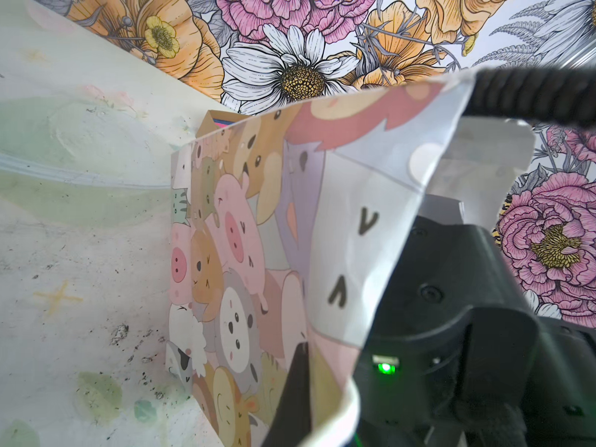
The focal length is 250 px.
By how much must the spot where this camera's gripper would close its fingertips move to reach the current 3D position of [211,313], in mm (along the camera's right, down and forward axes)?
(-66, 12, 88)

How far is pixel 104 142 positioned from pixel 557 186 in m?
0.97

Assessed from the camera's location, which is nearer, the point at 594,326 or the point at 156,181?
the point at 156,181

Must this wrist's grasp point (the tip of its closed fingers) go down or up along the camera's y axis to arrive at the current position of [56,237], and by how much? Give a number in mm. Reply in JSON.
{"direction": "up", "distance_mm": 35}

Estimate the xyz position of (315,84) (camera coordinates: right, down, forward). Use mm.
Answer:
(44, -313, 592)

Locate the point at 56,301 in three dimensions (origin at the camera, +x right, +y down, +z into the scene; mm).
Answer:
(-215, 65, 239)

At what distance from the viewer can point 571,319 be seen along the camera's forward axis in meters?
0.55

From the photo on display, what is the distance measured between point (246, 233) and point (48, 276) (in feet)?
0.77

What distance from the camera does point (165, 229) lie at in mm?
335

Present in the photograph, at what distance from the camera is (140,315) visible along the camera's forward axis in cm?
27.2

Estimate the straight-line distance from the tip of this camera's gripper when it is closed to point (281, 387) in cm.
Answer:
3.1

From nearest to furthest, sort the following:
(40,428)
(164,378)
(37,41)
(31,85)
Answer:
(40,428)
(164,378)
(31,85)
(37,41)

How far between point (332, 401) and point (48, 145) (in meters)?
0.40

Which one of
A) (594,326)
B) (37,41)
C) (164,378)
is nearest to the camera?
(164,378)

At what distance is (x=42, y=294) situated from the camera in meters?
0.24

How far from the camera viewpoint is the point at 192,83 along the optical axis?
554mm

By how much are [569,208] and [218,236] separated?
33.22 inches

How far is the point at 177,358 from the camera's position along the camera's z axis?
246 millimetres

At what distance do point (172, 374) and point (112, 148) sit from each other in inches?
11.01

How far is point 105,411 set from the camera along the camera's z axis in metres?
0.22

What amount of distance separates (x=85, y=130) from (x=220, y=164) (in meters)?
0.30

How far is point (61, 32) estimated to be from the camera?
1.313 feet

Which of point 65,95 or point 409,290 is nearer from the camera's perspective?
point 409,290

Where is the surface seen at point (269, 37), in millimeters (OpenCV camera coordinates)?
(-58, -356, 506)

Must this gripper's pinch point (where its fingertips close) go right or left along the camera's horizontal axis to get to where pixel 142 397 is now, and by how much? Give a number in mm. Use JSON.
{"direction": "left", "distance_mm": 145}

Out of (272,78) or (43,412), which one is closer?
(43,412)

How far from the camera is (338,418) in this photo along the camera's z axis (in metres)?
0.06
